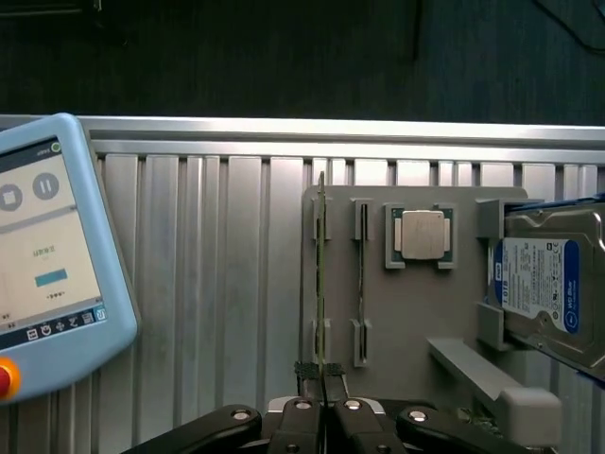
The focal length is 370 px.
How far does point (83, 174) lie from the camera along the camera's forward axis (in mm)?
315

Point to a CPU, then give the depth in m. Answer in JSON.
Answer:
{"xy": [421, 233], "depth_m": 0.329}

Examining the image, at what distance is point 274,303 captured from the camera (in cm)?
35.0

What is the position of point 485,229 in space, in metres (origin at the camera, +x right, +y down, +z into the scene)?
(0.163, -0.002, 0.328)

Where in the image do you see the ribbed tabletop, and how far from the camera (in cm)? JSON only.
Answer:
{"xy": [217, 284], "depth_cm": 35.3}

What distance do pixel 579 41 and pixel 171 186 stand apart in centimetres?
148.8

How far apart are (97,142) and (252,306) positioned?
21.6 centimetres

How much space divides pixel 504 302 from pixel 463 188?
10.7 centimetres

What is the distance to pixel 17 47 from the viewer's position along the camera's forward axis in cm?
120.0

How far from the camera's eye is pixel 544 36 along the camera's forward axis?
4.023ft

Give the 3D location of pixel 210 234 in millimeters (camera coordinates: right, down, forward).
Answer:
(-87, 3, 354)

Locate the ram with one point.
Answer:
[321, 274]

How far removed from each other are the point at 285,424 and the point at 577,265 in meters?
0.22

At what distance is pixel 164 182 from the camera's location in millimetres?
354

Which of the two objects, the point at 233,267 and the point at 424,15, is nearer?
the point at 233,267

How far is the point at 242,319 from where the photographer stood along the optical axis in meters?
0.35

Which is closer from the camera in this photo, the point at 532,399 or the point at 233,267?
the point at 532,399

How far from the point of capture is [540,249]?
26.1 centimetres

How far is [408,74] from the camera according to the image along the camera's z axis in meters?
1.21

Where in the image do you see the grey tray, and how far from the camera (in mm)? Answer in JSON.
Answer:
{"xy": [406, 322], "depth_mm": 342}

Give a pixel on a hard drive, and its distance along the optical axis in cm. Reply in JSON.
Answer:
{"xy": [546, 284], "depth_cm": 25.3}

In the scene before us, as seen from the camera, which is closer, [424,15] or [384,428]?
[384,428]
